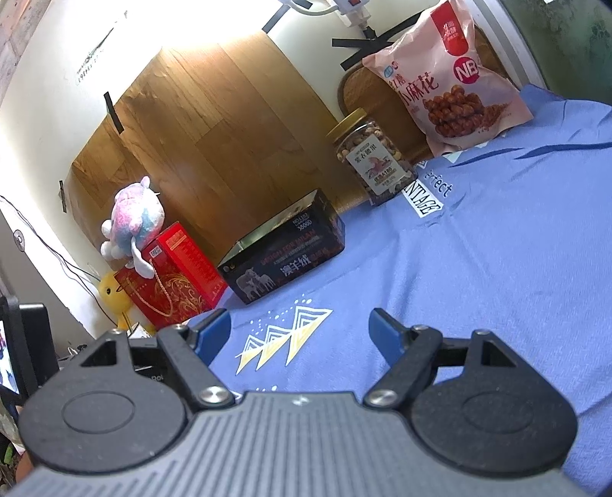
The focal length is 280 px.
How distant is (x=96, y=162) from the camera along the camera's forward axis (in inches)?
23.25

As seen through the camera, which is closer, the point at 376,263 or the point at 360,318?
the point at 360,318

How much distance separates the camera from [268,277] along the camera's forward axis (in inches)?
17.83

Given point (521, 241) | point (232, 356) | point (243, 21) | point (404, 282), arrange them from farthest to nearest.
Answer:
point (243, 21), point (232, 356), point (404, 282), point (521, 241)

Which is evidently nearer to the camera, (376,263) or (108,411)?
(108,411)

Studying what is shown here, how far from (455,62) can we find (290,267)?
0.407 metres

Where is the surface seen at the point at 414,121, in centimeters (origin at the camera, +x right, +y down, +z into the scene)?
(21.6, -22.8, 46.2)

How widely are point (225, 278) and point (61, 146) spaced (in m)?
0.676

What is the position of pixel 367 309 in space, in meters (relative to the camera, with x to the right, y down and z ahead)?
(0.066, 0.062, 0.265)

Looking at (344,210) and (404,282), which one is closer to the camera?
(404,282)

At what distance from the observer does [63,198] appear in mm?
651

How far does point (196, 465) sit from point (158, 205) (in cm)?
62.5

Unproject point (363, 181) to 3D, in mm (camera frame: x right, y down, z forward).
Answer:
(110, -108, 468)

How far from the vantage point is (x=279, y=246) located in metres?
0.428

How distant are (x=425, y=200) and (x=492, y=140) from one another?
15.2cm

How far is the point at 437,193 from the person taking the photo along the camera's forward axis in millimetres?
344

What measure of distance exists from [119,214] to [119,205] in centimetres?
2.3

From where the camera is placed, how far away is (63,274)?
27.32 inches

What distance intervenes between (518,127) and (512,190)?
0.551 ft

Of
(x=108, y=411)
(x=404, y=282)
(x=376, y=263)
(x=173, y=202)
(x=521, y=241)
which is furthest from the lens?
(x=173, y=202)

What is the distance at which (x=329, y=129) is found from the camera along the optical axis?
20.69 inches

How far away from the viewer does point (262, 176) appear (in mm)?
581

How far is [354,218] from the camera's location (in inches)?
19.90
